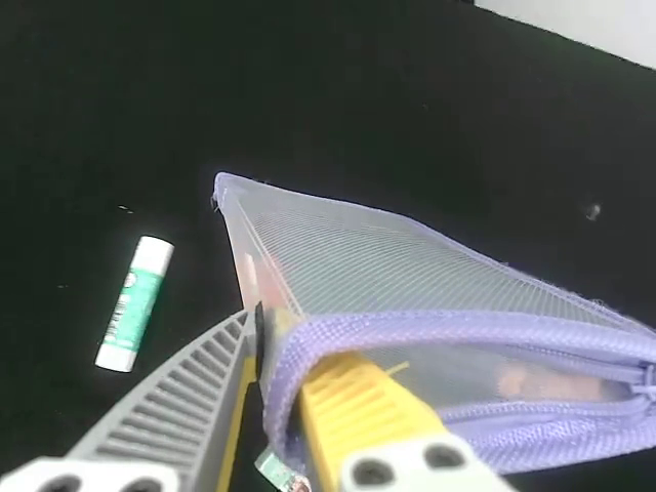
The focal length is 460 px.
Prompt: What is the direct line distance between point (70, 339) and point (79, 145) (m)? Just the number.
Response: 0.124

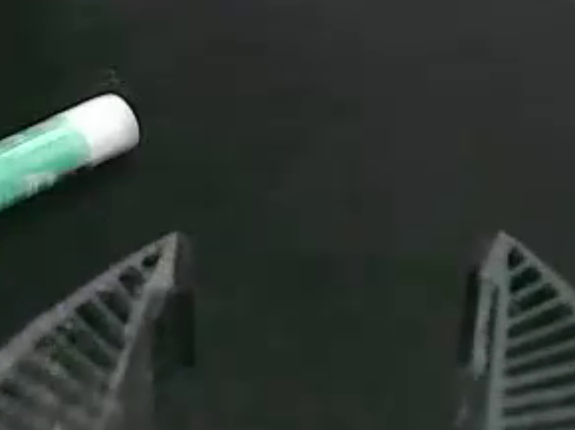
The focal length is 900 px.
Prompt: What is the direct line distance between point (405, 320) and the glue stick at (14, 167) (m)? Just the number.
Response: 0.141

